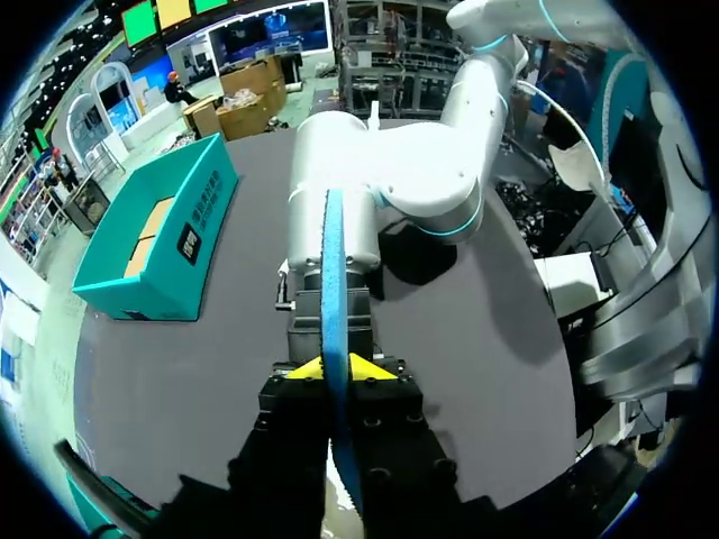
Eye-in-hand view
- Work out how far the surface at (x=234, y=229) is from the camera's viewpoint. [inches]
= 17.0
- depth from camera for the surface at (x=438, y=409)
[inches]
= 10.0
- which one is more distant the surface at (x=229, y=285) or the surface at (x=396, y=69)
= surface at (x=396, y=69)
